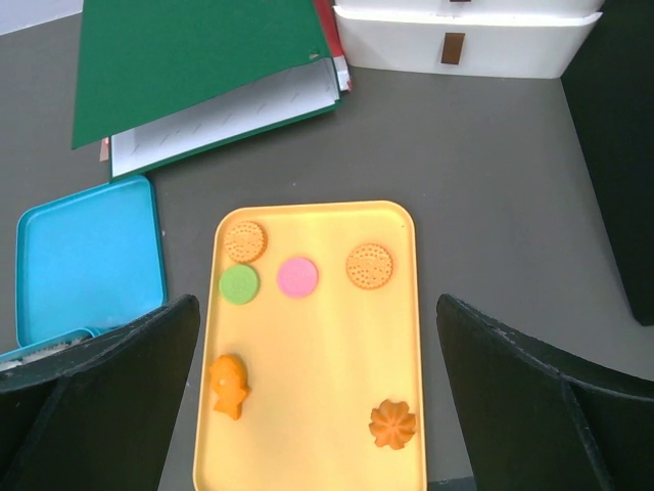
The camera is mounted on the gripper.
Q1. Tap the green round at (239, 280) on its side farthest from the dotted orange round at (369, 265). Does it scoot left or right as the camera sees it?
[1] right
[2] left
A1. 1

Q2. From the camera's view, would pushing the pink round at (298, 273) on its left side make it slide toward the blue lid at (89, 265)?
[1] yes
[2] no
A2. 2

Q3. If this photo were mirrored horizontally, on which side of the gripper would the blue lid appear, right or left?
[1] left
[2] right
A3. 2

